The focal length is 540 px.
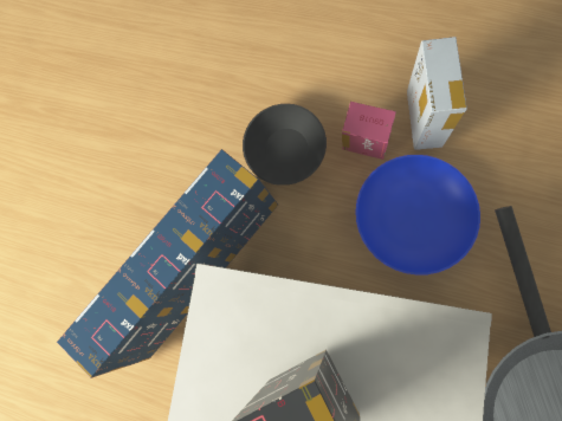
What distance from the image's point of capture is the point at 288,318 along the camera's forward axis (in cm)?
57.9

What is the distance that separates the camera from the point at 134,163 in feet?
2.835

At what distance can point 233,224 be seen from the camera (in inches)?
26.90

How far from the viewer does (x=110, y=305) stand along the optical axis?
25.03 inches

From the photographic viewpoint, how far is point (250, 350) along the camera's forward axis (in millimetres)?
579

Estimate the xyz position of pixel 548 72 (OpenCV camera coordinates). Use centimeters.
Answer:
(40.0, -20.7, 80.7)

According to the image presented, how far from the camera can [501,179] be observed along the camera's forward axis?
0.792 m

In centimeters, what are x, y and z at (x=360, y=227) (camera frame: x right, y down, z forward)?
(11.2, 2.3, 77.4)

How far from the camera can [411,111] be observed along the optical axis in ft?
2.635

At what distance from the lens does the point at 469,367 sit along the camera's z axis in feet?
1.809

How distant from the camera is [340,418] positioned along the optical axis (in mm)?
396
